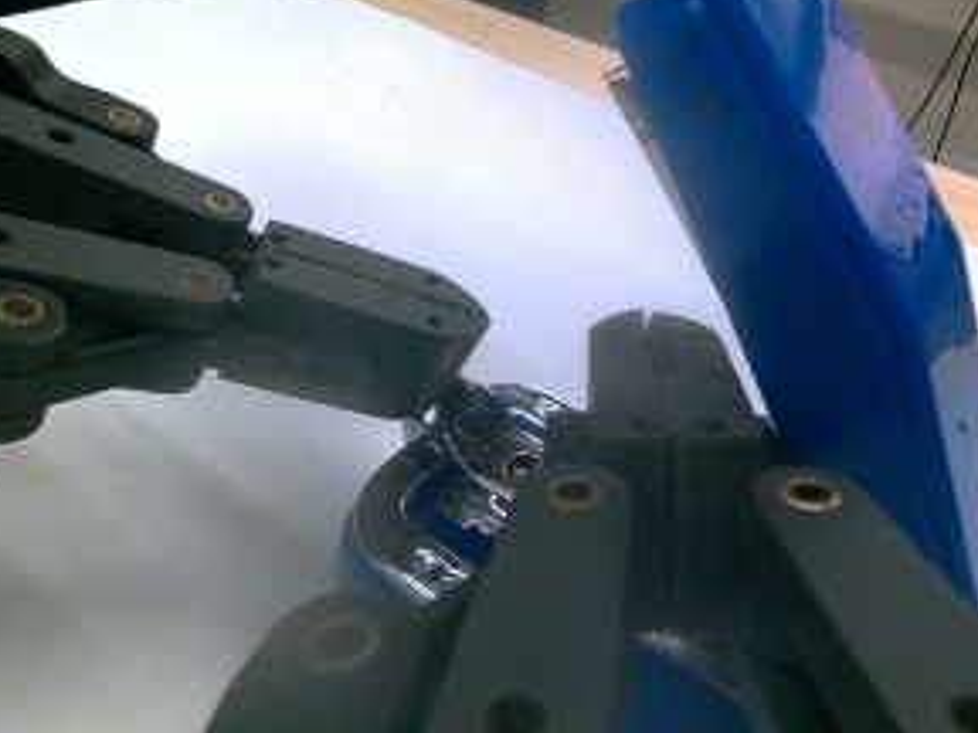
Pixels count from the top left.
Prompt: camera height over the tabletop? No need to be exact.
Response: The camera is at 0.14 m.

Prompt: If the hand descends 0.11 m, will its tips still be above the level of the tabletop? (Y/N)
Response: N

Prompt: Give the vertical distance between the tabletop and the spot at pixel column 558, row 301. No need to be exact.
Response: It's 0.00 m up.

